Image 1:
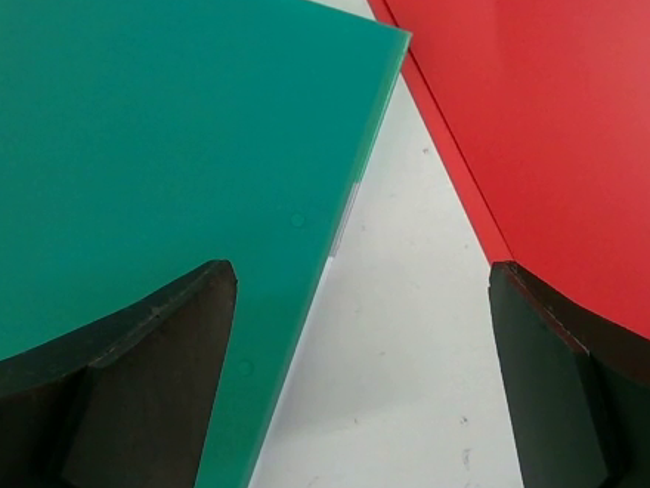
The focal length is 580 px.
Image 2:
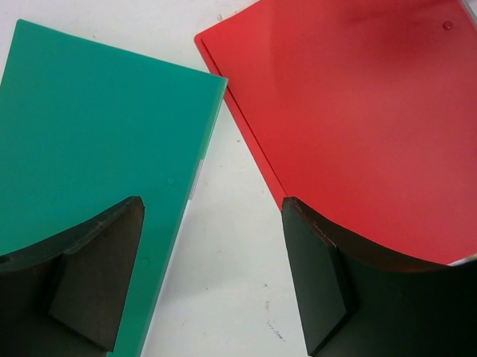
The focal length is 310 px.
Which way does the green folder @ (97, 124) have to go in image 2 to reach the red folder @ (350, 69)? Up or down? up
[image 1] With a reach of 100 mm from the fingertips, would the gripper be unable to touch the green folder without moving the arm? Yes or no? yes
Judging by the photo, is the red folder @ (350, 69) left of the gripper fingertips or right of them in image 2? right
